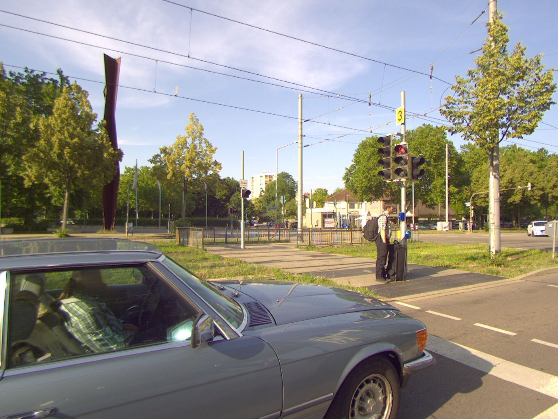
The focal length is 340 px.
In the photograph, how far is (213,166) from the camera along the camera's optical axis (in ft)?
104

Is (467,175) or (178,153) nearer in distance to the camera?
(178,153)

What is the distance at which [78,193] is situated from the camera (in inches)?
1492

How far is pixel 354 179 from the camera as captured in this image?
5546cm

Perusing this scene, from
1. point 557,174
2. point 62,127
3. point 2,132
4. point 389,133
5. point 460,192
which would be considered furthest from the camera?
point 557,174

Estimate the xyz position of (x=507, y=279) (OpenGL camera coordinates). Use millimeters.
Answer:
(5132, -1527, -8017)

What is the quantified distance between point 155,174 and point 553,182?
70.4 m

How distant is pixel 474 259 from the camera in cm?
1086

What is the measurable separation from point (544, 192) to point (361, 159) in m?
35.9

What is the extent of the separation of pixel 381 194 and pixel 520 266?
60556mm

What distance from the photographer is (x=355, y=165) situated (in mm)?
54939

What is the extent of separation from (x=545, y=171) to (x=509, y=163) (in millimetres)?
10179

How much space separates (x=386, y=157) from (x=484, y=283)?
3.41 m

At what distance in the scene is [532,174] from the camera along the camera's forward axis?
58.7 metres

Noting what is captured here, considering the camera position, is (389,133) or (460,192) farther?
(460,192)

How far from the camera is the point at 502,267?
9.60 m

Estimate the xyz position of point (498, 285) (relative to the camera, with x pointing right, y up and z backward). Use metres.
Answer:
(4.62, -1.54, -7.48)

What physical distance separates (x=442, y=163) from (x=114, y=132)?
46.0 meters

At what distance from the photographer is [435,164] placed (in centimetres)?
5374

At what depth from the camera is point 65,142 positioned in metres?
24.1

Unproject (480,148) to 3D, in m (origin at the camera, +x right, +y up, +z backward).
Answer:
(6.11, 1.79, -10.80)

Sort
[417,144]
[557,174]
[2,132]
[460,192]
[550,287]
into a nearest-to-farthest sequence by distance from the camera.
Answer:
[550,287], [2,132], [417,144], [460,192], [557,174]

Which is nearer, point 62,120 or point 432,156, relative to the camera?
point 62,120
